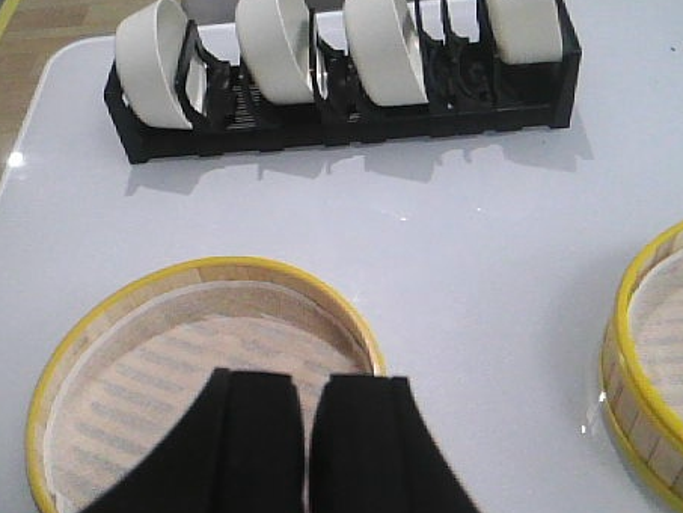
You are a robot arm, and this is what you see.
<question>For the surface at [112, 317] and the surface at [447, 23], which is farther from the camera?</question>
<answer>The surface at [447, 23]</answer>
<question>Can you estimate how far the surface at [112, 317] is from the surface at [318, 228]? A rough figure will do.</question>
<answer>7 in</answer>
<question>Next: the surface at [358, 335] or the surface at [80, 297], which is closer to the camera?</question>
<answer>The surface at [358, 335]</answer>
<question>Is the surface at [312, 180] or is the surface at [181, 411] the farther one from the camera?</question>
<answer>The surface at [312, 180]</answer>
<question>The surface at [358, 335] is how far from the surface at [181, 411]? A rough figure will do.</question>
<answer>5 in</answer>
<question>Please give distance of the surface at [312, 180] from the surface at [80, 297]. A rough figure will do.</question>
<answer>9 in</answer>
<question>At what distance from the camera does the surface at [318, 228] appear? A rough figure will do.</question>
<answer>24 in</answer>
